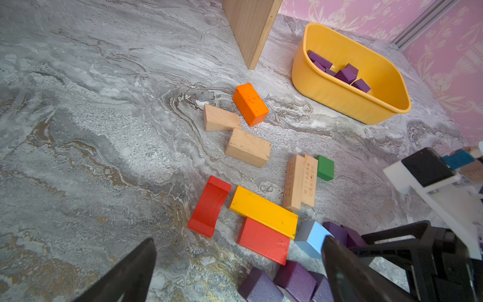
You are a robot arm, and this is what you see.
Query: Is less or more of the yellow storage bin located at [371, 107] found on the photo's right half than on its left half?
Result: more
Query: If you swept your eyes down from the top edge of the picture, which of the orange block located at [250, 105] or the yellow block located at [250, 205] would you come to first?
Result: the orange block
